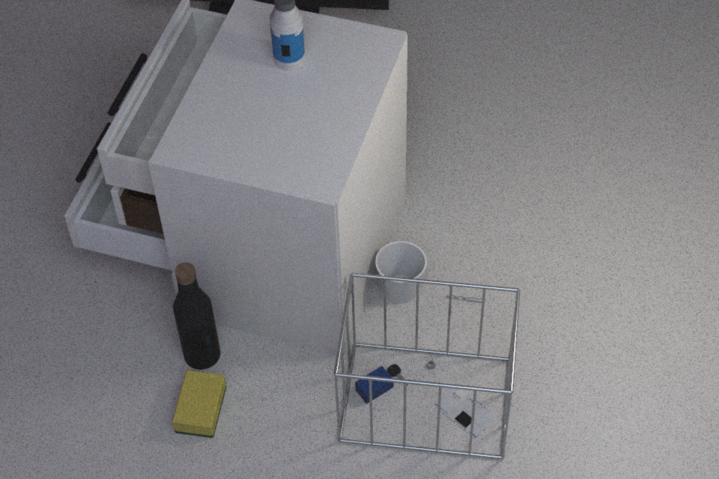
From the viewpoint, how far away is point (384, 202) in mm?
2221

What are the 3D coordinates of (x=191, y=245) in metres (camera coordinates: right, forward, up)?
(-0.258, 2.072, -0.010)

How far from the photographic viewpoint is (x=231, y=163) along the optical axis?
1933mm

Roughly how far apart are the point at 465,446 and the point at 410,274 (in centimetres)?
33.1

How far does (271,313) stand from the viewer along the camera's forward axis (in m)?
2.154

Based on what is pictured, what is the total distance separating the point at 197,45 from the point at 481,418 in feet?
2.492

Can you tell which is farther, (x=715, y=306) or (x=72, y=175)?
(x=72, y=175)

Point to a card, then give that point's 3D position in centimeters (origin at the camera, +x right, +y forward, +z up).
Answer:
(461, 412), at (16.1, 212.4, -27.1)

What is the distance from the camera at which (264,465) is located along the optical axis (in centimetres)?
207.4

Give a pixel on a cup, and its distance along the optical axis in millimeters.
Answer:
[401, 266], 2269 millimeters

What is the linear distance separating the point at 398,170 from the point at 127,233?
1.527ft

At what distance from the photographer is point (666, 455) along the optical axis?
2.071m

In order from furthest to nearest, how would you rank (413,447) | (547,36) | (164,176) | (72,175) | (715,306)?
(547,36), (72,175), (715,306), (413,447), (164,176)

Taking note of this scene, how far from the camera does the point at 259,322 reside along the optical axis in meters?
2.188

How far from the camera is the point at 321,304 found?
209.0 cm

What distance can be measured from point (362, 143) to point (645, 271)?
2.009ft

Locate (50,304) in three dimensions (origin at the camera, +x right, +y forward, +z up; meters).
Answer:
(-0.518, 2.265, -0.110)

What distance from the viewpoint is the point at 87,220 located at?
218.4 cm

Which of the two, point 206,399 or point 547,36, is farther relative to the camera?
point 547,36
